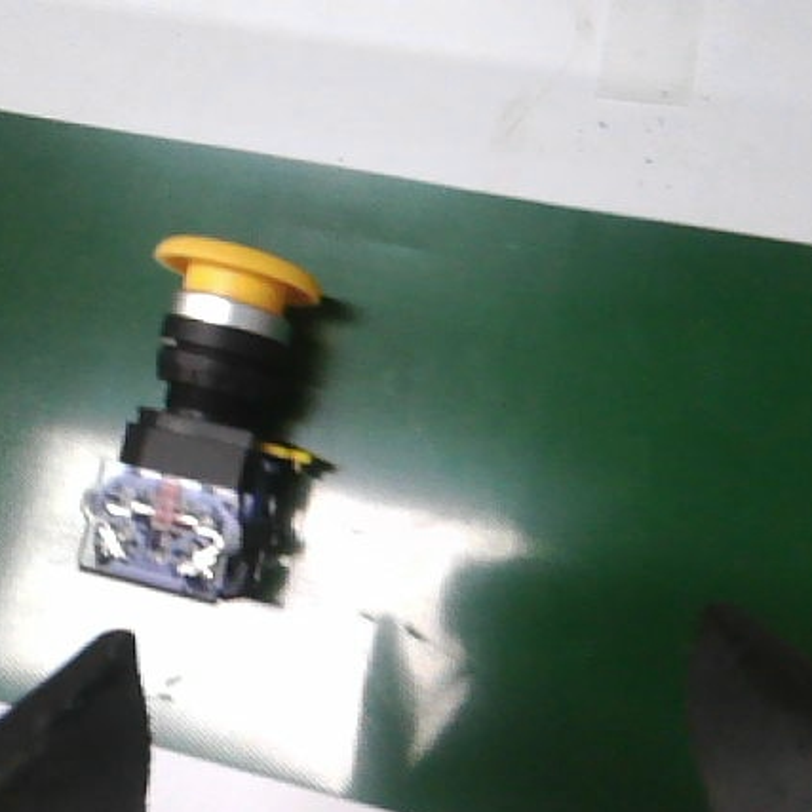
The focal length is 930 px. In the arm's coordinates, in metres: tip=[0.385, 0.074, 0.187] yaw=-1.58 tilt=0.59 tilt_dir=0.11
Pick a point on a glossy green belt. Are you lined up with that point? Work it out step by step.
Glossy green belt: pixel (598, 426)
Going straight down, the gripper lands at: (469, 669)
Error right in the image: about 0.032 m
Error up in the image: about 0.056 m
Image right, in the arm's axes = (cos(yaw), sin(yaw)) = (cos(-1.58), sin(-1.58)) = (-0.009, -1.000)
Image up, in the arm's axes = (-sin(yaw), cos(yaw)) = (1.000, -0.009)
Move = error right * image right + error up * image up = 0.032 * (-0.009, -1.000) + 0.056 * (1.000, -0.009) = (0.056, -0.033) m
Goal = tip + move = (0.385, 0.074) + (0.056, -0.033) = (0.441, 0.041) m
Length of the move = sqrt(0.056^2 + (-0.033)^2) = 0.065 m
Lined up (within 0.02 m)? 0.065 >= 0.02, so no
